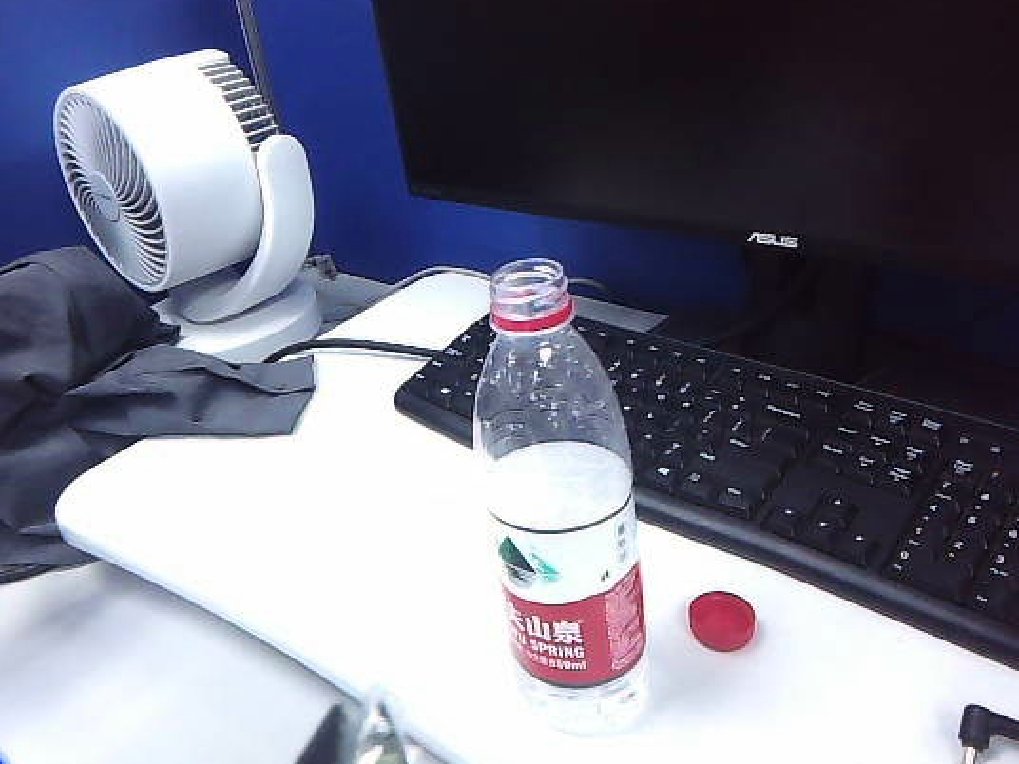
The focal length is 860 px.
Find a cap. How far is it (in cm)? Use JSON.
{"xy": [723, 622], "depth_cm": 44.1}
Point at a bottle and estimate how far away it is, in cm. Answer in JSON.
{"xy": [559, 495], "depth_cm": 33.5}
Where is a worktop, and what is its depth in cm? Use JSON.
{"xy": [390, 553], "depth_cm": 53.7}
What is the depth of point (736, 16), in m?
0.466
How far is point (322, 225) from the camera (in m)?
1.061
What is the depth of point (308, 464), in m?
0.631
